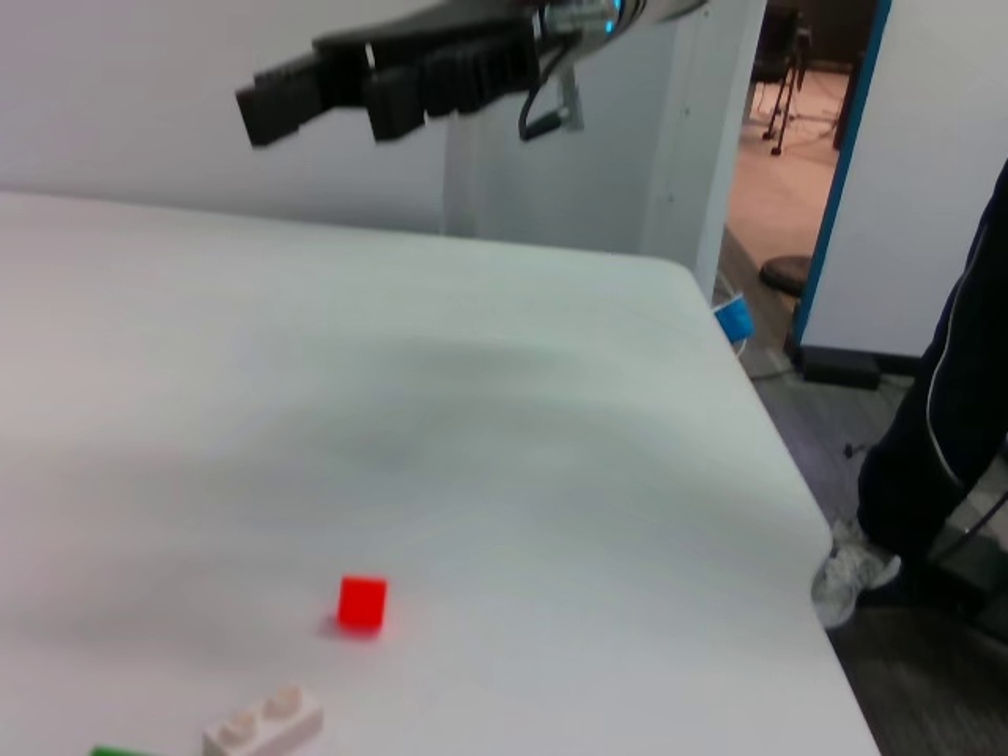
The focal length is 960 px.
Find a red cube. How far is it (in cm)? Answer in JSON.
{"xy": [359, 602], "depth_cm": 33.4}
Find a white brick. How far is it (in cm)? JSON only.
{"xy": [263, 723], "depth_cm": 28.1}
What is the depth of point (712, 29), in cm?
144.7
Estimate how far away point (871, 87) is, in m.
1.823
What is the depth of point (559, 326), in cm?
61.7
